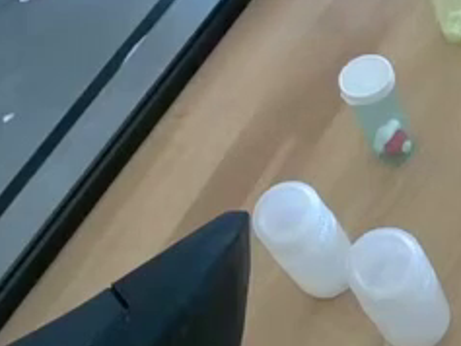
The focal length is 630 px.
- Grasp planning: width of the white bottle located at (298, 230) in centimetres? Roughly is fine. Answer in JSON.
- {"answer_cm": 3}
- ok so the white bottle located at (298, 230) and the wooden board located at (259, 129), which one is further away from the camera in this shot
Answer in JSON.
- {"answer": "wooden board"}
